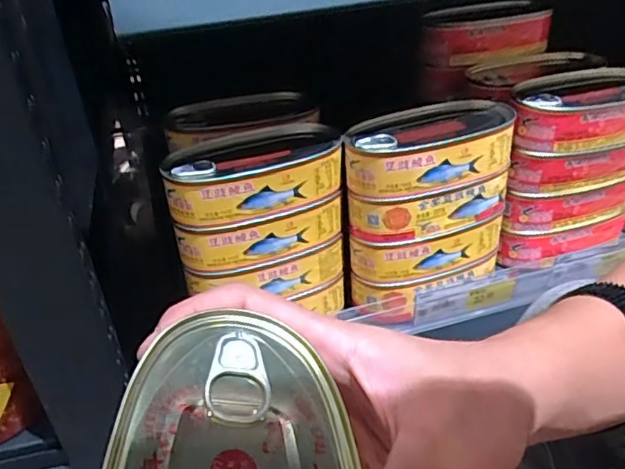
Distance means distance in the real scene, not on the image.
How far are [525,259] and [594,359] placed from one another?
1.018ft

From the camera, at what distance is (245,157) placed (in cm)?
43.6

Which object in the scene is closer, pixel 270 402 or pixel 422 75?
pixel 270 402

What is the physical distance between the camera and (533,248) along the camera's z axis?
54.8 cm

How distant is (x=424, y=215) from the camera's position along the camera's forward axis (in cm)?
45.4

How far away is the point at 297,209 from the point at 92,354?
186 mm

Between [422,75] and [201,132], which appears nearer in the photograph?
[201,132]

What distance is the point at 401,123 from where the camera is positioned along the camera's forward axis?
473 millimetres

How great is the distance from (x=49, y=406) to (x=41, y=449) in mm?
58

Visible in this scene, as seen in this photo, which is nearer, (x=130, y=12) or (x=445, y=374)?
(x=445, y=374)

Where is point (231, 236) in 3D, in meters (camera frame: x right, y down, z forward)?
(-0.063, 0.002, 0.426)

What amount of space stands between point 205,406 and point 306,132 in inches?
13.12

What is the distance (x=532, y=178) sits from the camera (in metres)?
0.507

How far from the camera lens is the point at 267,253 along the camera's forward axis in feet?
1.461

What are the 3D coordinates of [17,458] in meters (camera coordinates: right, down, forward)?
(-0.232, 0.176, 0.426)

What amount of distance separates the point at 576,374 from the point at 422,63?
16.14 inches

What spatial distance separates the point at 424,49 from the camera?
0.566 meters

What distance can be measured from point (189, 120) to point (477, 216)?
10.65 inches

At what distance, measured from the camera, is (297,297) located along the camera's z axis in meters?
0.481

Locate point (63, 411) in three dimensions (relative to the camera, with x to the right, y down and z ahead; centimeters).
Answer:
(-18.6, 13.2, 40.6)

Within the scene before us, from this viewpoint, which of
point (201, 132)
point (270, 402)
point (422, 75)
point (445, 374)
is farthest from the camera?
point (422, 75)

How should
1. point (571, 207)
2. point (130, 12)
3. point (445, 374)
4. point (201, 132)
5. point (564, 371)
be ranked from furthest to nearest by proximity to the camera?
1. point (571, 207)
2. point (201, 132)
3. point (130, 12)
4. point (564, 371)
5. point (445, 374)

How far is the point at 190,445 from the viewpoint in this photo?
0.520 ft
